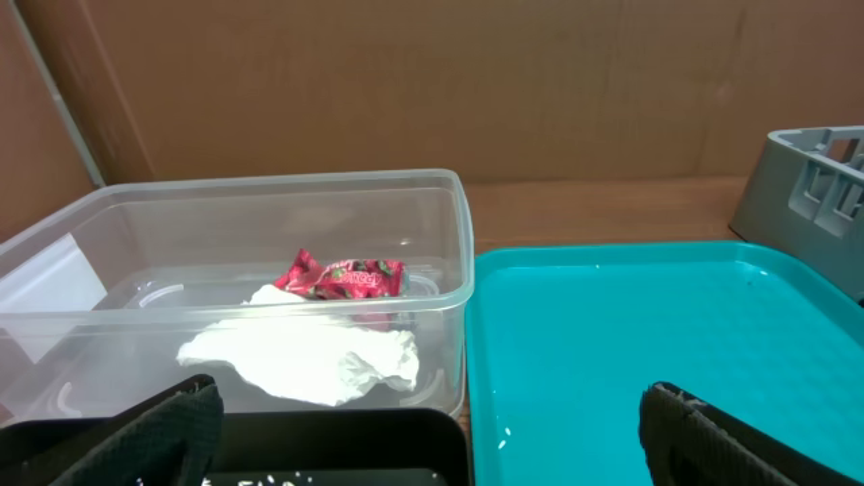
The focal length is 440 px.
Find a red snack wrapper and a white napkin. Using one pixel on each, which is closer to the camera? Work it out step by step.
Red snack wrapper: at (353, 278), depth ≈ 33.2 cm
White napkin: at (316, 359), depth ≈ 28.6 cm
Comparison: 28.6 < 33.2
Closer: white napkin
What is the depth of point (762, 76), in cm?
53.1
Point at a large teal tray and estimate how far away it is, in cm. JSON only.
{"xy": [748, 323], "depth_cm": 34.6}
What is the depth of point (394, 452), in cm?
25.1
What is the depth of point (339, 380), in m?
0.282
